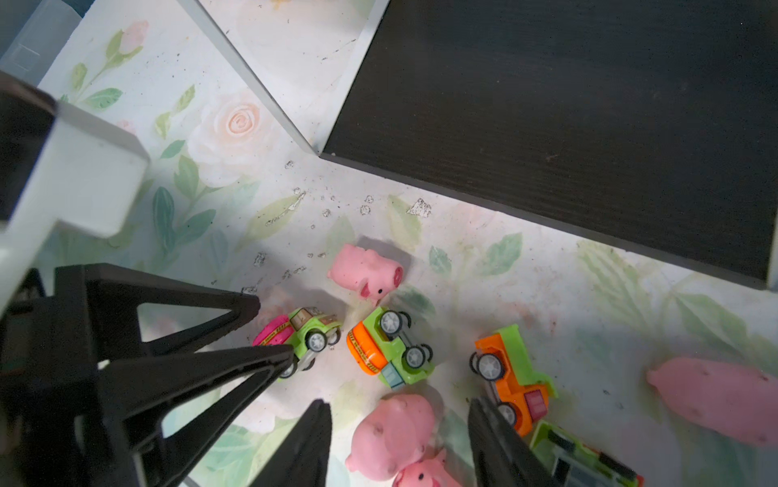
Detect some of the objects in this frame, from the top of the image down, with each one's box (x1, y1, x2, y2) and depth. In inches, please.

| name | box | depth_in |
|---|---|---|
| pink toy pig | [327, 244, 404, 306] | 6.9 |
| green toy truck | [347, 307, 434, 390] | 6.2 |
| orange toy truck | [470, 324, 557, 436] | 5.4 |
| pink toy pig | [345, 395, 435, 481] | 5.7 |
| green toy truck | [530, 420, 644, 487] | 4.7 |

